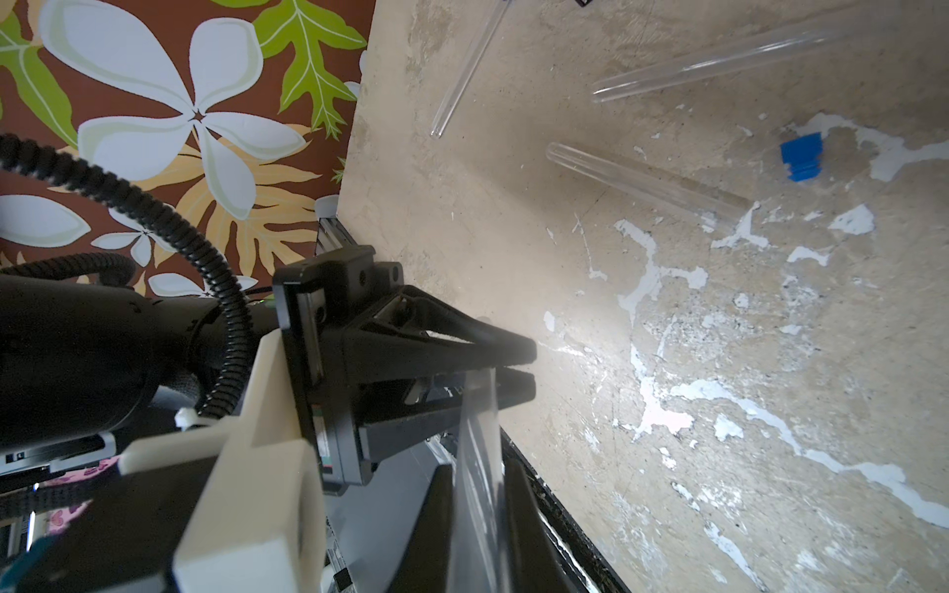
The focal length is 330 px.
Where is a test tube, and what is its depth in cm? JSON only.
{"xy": [700, 208], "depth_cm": 21.3}
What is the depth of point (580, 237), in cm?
27.7
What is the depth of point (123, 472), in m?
0.07
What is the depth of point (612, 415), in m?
0.27
